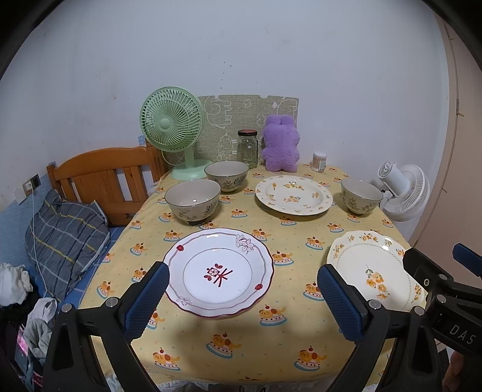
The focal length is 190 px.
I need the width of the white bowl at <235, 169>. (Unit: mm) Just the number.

103

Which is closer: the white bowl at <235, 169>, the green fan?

green fan

